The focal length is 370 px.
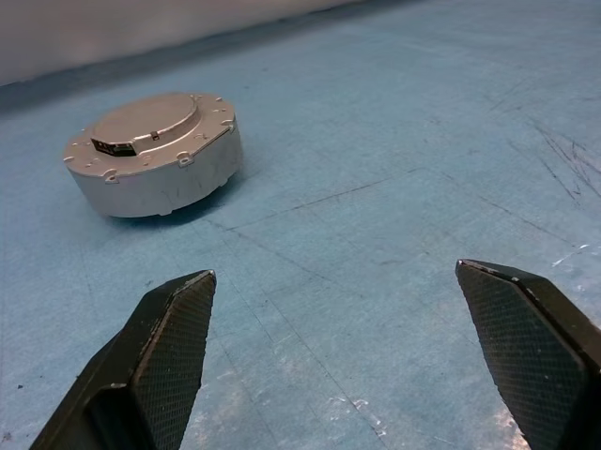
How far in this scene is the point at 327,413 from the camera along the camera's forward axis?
11.9 cm

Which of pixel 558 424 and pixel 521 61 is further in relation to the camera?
pixel 521 61

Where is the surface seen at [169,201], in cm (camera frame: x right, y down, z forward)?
(-6.7, -1.5, 19.0)

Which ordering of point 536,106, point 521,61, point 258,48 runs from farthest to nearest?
1. point 258,48
2. point 521,61
3. point 536,106

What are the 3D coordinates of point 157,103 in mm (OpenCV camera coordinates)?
(-83, -74, 213)

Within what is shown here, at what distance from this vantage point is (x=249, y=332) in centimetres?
14.5

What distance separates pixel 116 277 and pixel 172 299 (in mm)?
113

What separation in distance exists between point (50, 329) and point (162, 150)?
9.6 cm

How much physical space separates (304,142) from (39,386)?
19.7 cm

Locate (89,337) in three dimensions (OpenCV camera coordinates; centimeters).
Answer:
(-8.7, 4.4, 15.0)

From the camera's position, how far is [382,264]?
0.165m

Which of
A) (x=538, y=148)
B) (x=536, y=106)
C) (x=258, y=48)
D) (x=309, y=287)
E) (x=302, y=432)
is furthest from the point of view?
(x=258, y=48)

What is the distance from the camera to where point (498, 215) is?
183 millimetres

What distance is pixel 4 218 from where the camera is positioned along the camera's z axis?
22.3 centimetres

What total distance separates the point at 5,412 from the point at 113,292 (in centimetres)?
5.6

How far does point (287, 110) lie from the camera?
11.78 inches

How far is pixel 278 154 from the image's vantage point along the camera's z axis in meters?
0.247

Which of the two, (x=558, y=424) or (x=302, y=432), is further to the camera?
(x=302, y=432)

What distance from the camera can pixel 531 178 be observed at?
20.2 centimetres

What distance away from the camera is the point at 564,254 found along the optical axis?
0.525 ft

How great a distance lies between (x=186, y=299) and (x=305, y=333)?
68 mm

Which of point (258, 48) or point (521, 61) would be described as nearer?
point (521, 61)

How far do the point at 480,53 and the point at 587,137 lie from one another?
172 mm
